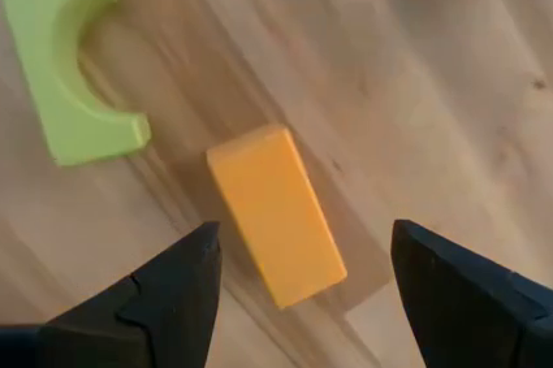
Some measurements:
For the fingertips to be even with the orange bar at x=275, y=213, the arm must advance 30 mm.
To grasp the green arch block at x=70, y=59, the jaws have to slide left.
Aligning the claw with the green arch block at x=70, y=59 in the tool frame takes 74 mm left and 41 mm up.
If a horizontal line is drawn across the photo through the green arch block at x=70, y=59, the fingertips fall below it.
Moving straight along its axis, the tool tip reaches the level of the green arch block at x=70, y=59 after 39 mm.
